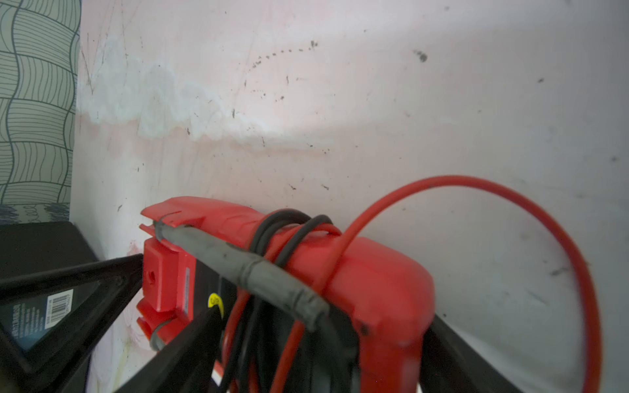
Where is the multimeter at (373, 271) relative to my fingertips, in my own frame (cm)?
1.8 cm to the right / 4.1 cm up / 1.5 cm back
